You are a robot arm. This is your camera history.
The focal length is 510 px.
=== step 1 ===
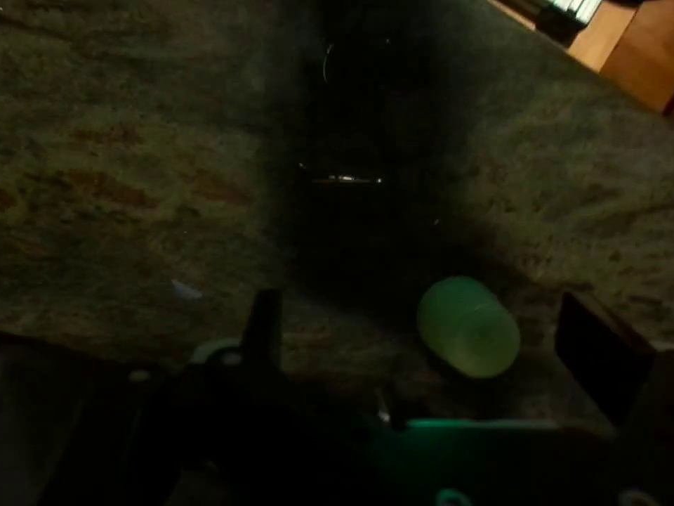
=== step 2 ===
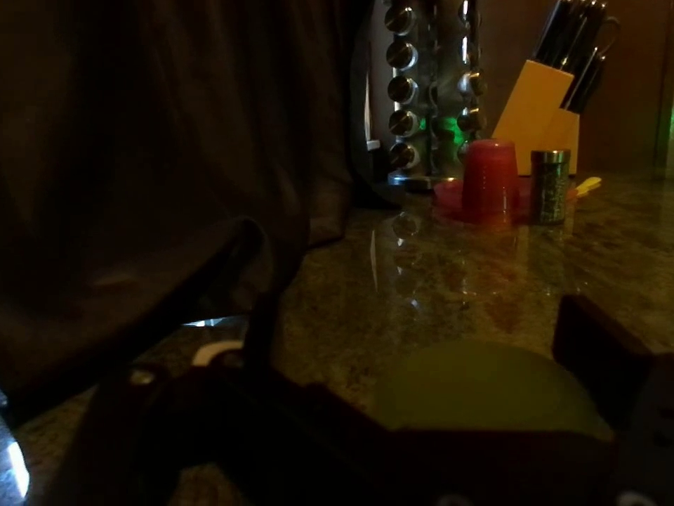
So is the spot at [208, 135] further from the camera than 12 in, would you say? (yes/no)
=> yes
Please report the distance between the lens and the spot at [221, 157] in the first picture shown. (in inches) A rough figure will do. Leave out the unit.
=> 18
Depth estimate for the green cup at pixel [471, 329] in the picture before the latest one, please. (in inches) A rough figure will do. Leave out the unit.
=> 16
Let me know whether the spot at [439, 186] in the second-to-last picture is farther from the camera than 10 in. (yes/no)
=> yes
